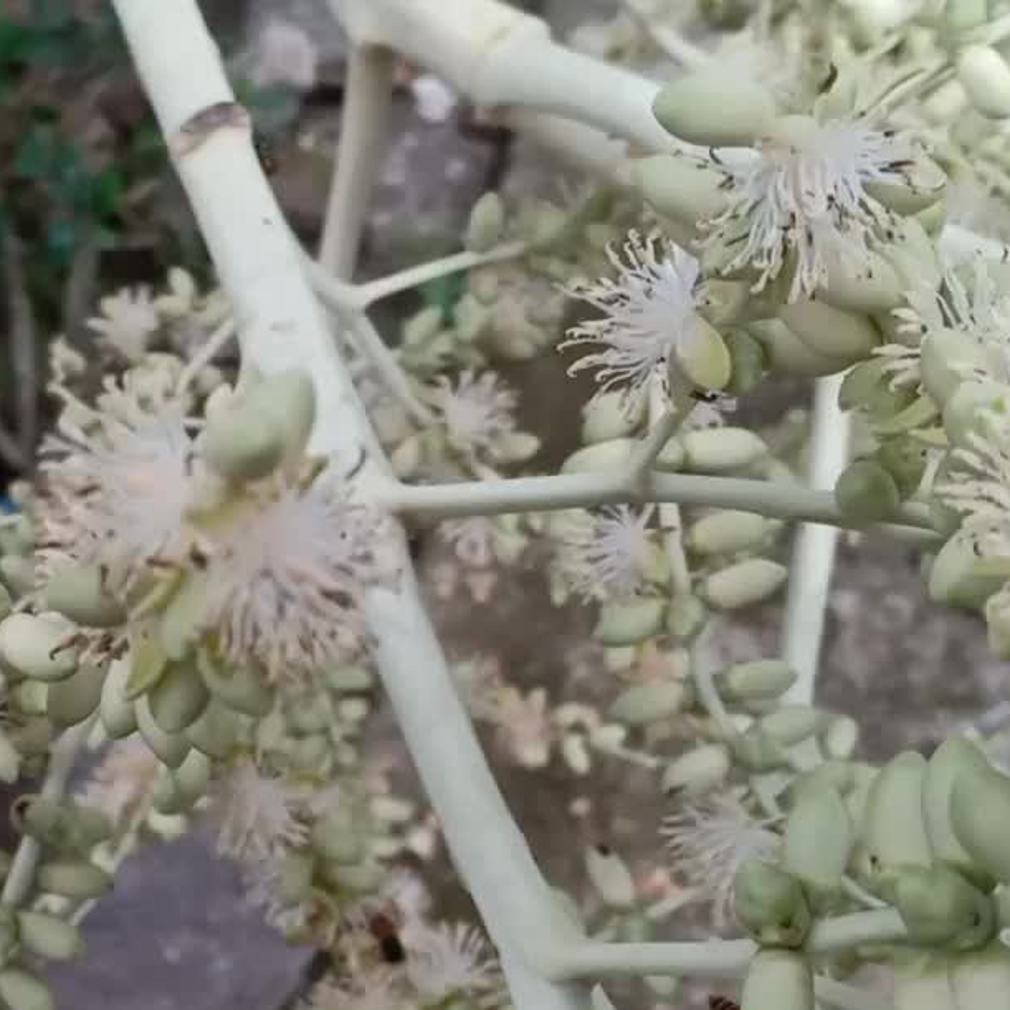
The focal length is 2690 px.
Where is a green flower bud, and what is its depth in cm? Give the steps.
Pixel: (817, 833)
Endpoints: (795, 943), (820, 767)
Size in pixels = √((820 − 795)² + (943 − 767)²) = 178 px
Actual size ≈ 1.5 cm
Distance = focal length × actual size ÷ size in pixels = 2690 × 1.5 ÷ 178 = 22.7 cm
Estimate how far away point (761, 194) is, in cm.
22.9
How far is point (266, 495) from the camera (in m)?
0.209
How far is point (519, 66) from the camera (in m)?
0.306
